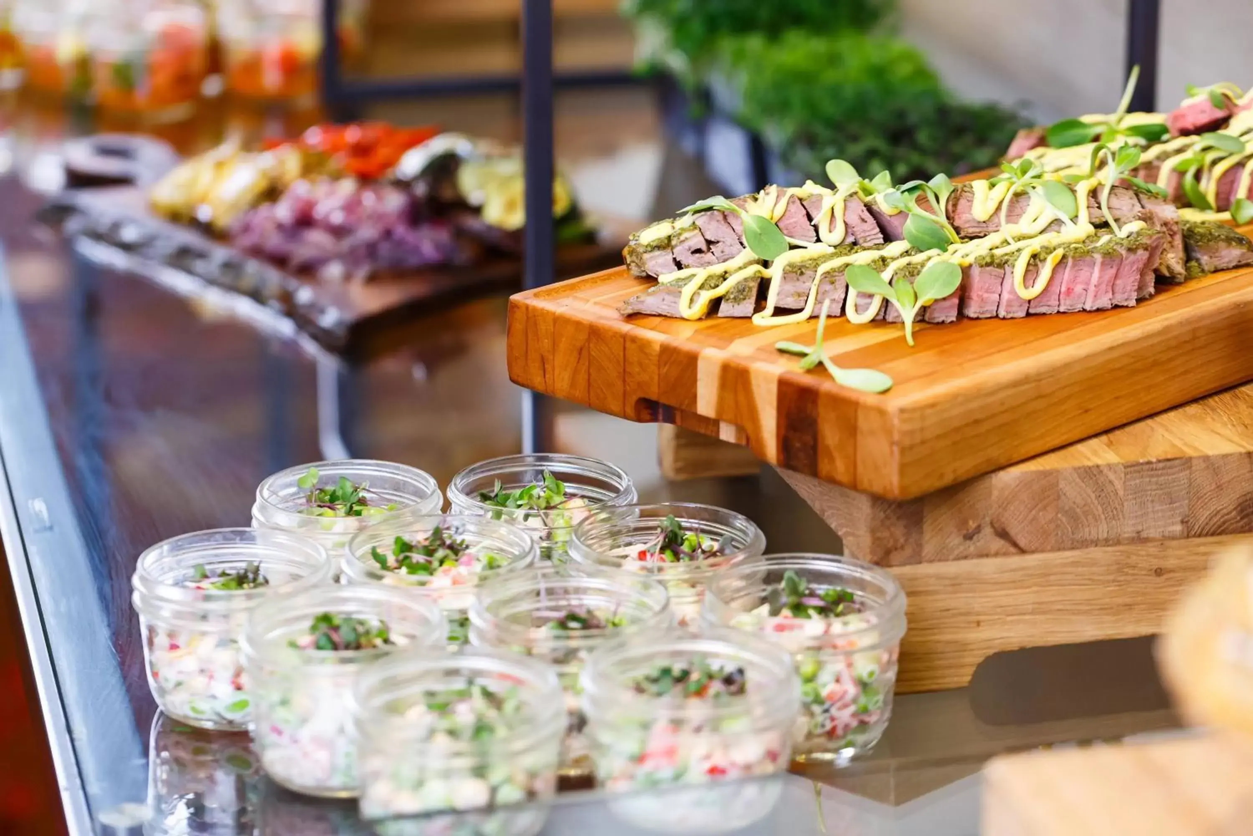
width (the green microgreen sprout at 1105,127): 4 cm.
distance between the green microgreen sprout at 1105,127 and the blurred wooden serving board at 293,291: 53 cm.
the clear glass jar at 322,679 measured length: 8 cm.
